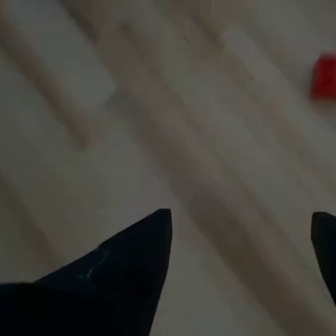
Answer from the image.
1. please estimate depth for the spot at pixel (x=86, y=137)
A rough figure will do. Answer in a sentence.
The spot at pixel (x=86, y=137) lies at roughly 11 inches from the camera.
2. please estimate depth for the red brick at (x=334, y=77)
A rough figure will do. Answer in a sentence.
The red brick at (x=334, y=77) lies at roughly 9 inches from the camera.
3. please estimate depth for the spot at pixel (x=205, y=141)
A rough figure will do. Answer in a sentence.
The spot at pixel (x=205, y=141) lies at roughly 10 inches from the camera.
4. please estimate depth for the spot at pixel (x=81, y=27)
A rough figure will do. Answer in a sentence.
The spot at pixel (x=81, y=27) lies at roughly 12 inches from the camera.
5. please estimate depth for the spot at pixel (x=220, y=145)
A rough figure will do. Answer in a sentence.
The spot at pixel (x=220, y=145) lies at roughly 10 inches from the camera.
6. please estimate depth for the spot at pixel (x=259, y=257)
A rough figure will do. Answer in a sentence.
The spot at pixel (x=259, y=257) lies at roughly 10 inches from the camera.
